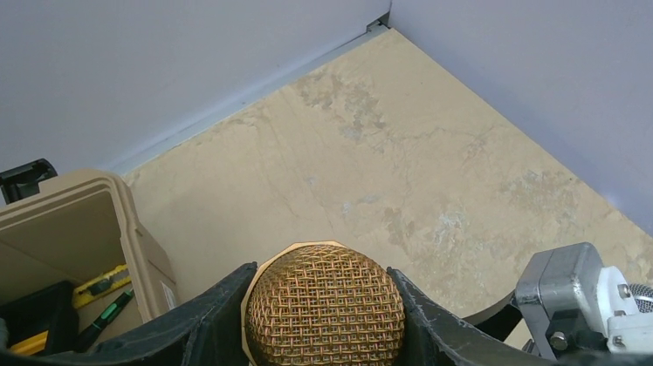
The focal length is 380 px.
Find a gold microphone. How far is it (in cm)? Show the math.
Location: (322, 308)
Edge pixels: (249, 288), (395, 357)
Span in the image = sqrt((395 - 249)^2 + (357 - 288)^2) = 161 px
True span: about 4.9 cm
Distance = focal length * true span / span in the image = 380 * 4.9 / 161 = 11.6 cm
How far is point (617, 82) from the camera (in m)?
0.500
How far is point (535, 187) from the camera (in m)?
0.577
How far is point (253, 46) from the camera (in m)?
0.587
